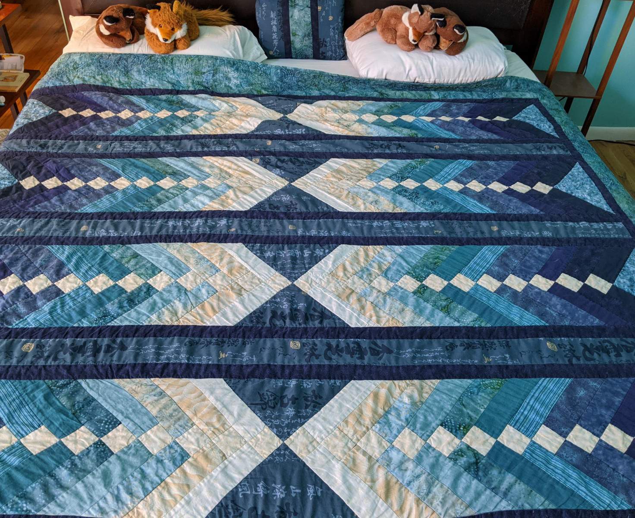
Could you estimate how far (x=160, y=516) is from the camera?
0.95m

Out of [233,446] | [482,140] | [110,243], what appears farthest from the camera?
[482,140]

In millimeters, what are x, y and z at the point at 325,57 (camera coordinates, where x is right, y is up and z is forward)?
(38, 959, 2561)

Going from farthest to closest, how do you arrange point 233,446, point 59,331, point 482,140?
point 482,140 → point 59,331 → point 233,446

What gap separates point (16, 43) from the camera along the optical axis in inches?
145

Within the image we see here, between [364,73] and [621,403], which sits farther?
[364,73]

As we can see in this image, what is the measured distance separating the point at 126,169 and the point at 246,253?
588mm

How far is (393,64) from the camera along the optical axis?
226 centimetres

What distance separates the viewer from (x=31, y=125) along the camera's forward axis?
75.9 inches

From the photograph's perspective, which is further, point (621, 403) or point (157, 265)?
point (157, 265)

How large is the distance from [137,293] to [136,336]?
0.15m

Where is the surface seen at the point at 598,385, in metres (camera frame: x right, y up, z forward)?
(0.63, -0.28, 1.20)

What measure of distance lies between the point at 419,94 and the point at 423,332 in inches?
50.0

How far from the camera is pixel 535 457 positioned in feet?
3.51

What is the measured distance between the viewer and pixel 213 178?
1.74 m

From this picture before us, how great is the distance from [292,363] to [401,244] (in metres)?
0.52

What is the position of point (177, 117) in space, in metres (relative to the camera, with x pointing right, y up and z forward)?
(-0.53, 0.53, 2.03)

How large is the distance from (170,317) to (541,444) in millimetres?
869

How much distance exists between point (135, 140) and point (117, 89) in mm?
403

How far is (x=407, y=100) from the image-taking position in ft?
7.17

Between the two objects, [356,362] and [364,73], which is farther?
[364,73]

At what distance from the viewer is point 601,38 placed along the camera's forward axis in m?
2.79

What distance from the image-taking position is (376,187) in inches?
68.4
